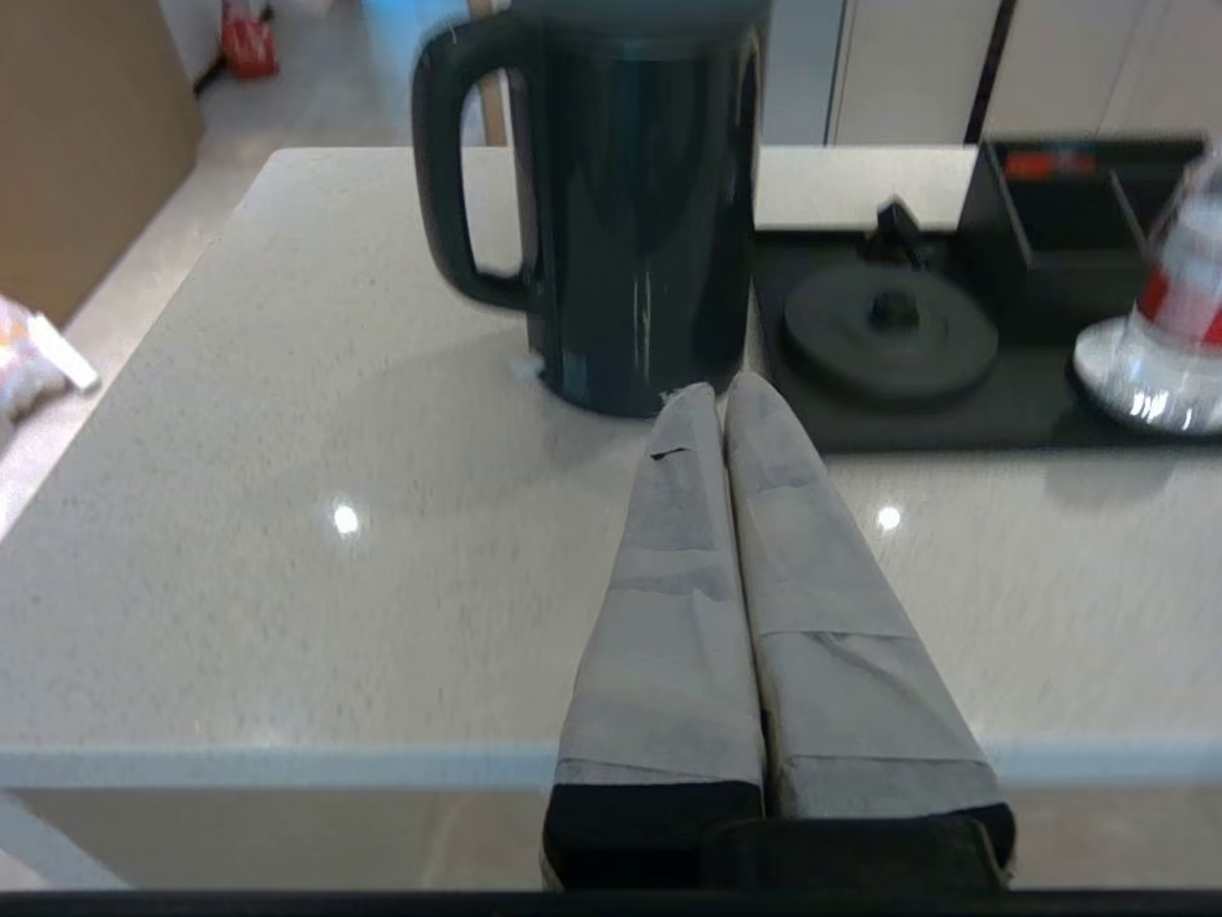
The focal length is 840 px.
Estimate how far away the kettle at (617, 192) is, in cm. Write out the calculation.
Actual span: about 18.0 cm
Endpoints: (416, 176), (753, 204)
Apparent span = sqrt((753 - 416)^2 + (204 - 176)^2) = 338 px
Distance from the camera = focal length * actual span / apparent span = 840 * 18.0 / 338 = 44.7 cm
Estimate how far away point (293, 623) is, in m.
0.416
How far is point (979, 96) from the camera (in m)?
1.873
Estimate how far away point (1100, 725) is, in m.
0.379
